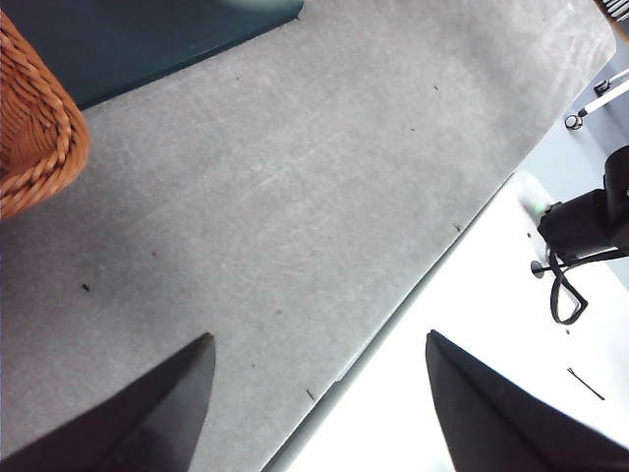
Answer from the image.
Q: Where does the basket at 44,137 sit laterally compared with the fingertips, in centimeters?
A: 14.1 centimeters to the left.
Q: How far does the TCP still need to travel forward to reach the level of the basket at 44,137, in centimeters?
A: About 12.6 centimeters.
